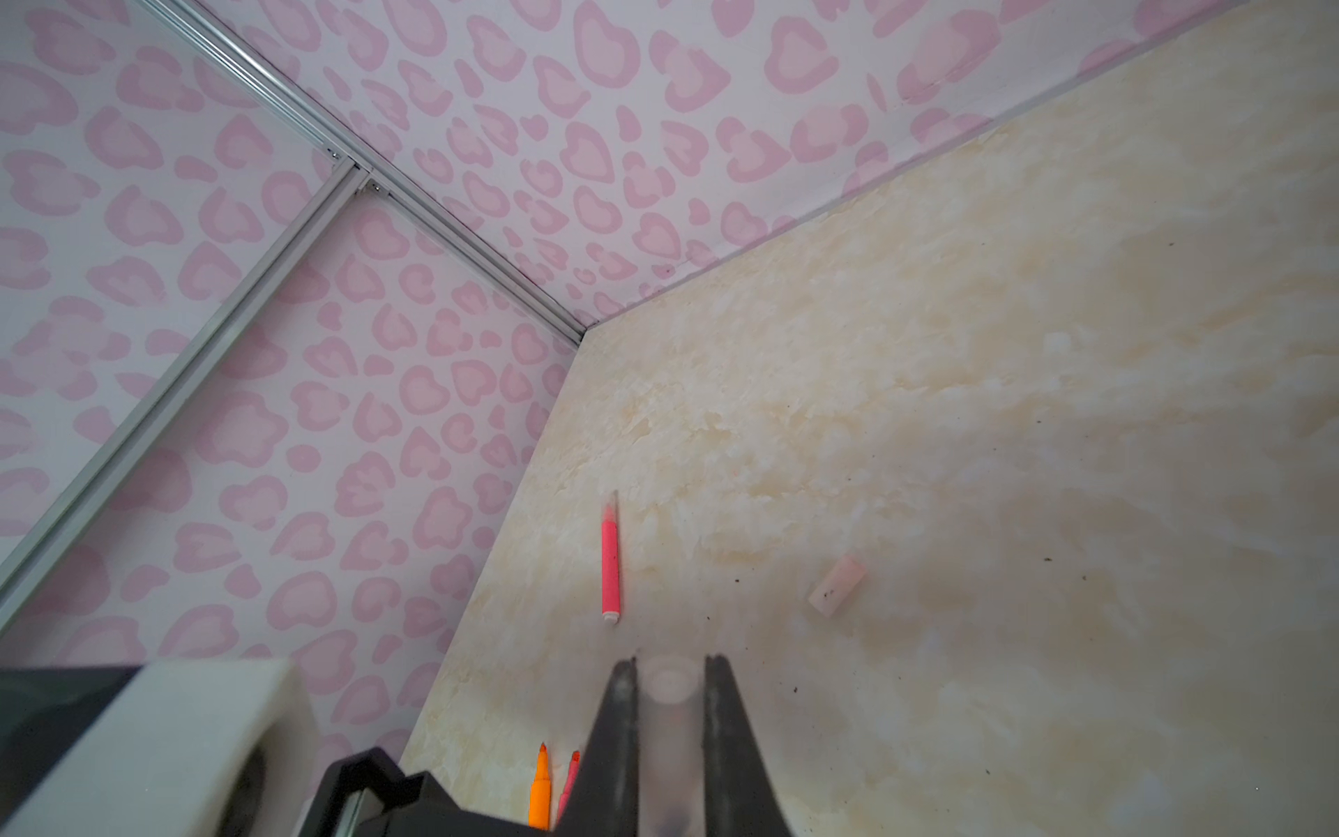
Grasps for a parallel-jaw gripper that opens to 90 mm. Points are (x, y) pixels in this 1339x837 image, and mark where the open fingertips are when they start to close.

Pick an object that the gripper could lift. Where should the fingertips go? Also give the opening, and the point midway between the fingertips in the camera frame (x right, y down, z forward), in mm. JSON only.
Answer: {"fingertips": [[595, 574], [636, 553]], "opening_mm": 58, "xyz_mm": [-49, 130, 452]}

